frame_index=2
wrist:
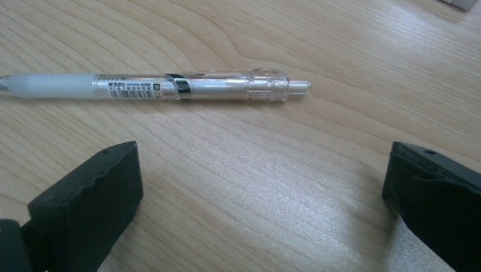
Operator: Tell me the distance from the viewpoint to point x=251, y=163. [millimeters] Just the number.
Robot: 102
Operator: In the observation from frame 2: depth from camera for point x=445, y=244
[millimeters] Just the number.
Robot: 64
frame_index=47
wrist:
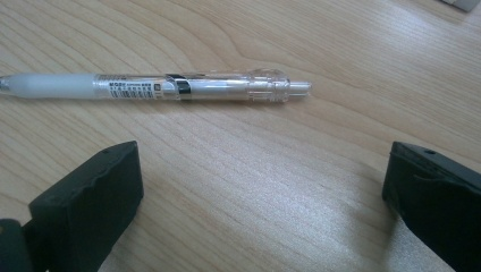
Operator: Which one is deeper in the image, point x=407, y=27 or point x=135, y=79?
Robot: point x=407, y=27
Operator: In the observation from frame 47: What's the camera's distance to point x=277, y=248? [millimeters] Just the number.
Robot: 88
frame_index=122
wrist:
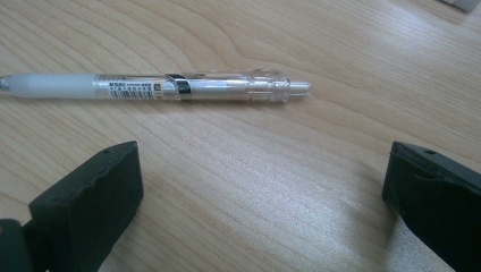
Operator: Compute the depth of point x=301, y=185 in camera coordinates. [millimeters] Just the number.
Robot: 98
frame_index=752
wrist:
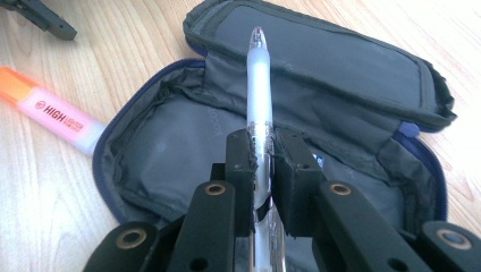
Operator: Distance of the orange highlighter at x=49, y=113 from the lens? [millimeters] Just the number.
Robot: 188
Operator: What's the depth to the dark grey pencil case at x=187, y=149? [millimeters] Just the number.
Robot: 186
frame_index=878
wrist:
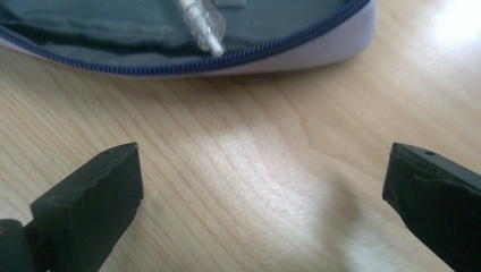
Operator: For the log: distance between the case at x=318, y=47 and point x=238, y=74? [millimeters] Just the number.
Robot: 43
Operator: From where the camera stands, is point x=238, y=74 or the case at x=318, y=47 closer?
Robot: case at x=318, y=47
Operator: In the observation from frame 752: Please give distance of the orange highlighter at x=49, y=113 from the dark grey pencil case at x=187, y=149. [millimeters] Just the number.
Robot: 111
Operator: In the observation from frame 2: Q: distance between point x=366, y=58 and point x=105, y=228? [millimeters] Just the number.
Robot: 136
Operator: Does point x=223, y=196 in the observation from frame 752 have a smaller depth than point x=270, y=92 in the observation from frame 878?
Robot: yes
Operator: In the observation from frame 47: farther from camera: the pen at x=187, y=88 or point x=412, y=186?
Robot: pen at x=187, y=88
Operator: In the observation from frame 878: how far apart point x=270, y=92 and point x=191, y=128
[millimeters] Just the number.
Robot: 45
